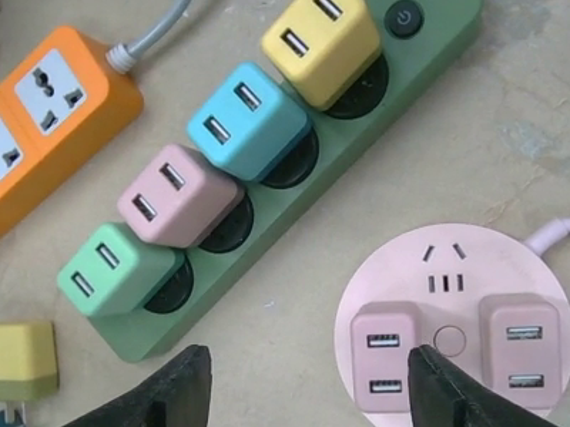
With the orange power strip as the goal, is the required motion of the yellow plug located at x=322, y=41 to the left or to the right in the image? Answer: Left
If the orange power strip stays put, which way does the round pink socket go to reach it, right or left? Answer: Left
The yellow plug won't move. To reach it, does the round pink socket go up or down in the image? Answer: Up
